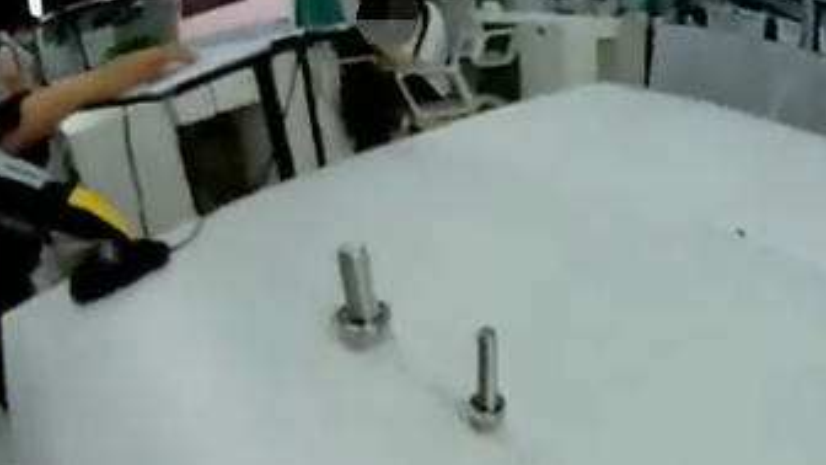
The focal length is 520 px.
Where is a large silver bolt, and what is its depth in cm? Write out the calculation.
Pixel: (365, 313)
Opposite edges: (362, 247), (362, 348)
Span in pixels = 348 - 247 = 101 px
Real span ≈ 6.7 cm
Depth = focal length * real span / span in pixels = 520 * 6.7 / 101 = 34.5 cm
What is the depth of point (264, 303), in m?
0.407
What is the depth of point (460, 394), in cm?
29.0
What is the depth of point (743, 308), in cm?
30.3
